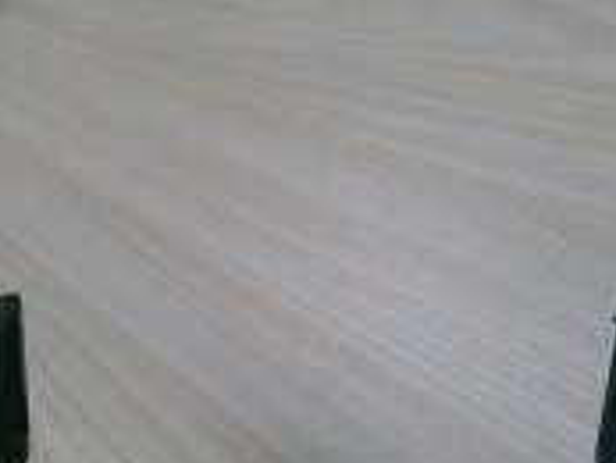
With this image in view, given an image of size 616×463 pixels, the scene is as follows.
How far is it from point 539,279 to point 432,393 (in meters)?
0.033

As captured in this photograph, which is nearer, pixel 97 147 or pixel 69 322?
pixel 69 322

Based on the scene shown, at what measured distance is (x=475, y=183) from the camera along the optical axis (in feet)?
0.622

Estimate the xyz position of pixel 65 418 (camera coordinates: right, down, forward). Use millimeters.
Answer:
(-61, 47, 187)

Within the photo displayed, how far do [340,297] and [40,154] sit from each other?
0.472 feet

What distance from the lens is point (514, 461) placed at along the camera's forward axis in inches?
5.61

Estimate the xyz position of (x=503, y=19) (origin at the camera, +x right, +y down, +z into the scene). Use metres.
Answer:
(0.054, -0.058, 0.225)

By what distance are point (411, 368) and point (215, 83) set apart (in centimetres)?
13.4

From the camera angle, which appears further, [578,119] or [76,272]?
[76,272]

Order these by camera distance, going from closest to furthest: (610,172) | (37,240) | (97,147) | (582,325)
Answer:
(582,325) < (610,172) < (37,240) < (97,147)

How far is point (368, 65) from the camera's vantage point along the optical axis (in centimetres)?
23.4

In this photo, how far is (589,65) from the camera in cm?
20.1

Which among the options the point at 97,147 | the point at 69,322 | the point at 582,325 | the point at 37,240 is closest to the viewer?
the point at 582,325

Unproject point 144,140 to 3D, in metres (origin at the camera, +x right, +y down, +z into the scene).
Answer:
(-0.054, -0.030, 0.253)

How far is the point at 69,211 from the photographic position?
24.4 centimetres

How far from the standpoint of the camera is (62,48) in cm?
32.0

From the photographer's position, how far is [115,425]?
18.0 cm

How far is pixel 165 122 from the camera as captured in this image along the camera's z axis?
0.255 metres

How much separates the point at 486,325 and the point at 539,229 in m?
0.027

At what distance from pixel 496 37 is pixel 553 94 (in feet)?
0.100

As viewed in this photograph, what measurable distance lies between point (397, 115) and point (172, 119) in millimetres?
80

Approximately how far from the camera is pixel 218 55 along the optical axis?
270 mm

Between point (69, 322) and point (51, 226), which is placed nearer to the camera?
point (69, 322)
